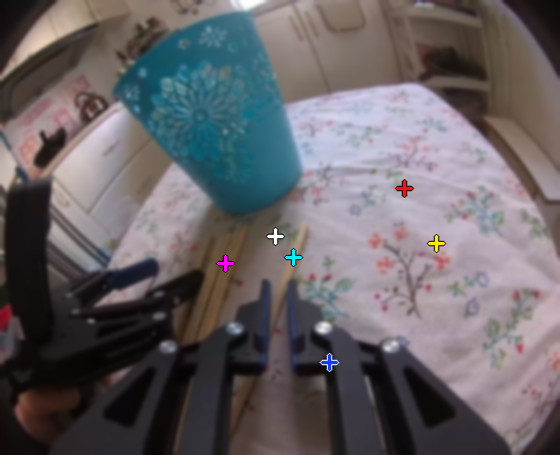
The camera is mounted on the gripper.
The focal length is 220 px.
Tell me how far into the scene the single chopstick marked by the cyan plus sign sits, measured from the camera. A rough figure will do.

Roughly 146mm.

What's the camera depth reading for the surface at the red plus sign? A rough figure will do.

Roughly 143mm from the viewpoint.

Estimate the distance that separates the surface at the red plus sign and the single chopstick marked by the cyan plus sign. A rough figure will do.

101mm or so.

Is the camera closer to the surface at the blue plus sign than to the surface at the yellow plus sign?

yes

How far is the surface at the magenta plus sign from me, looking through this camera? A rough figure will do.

About 164mm.

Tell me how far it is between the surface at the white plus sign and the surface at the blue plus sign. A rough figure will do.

They're about 112mm apart.

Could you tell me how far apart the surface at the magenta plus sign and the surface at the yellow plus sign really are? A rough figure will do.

152mm

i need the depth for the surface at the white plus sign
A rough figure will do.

166mm.

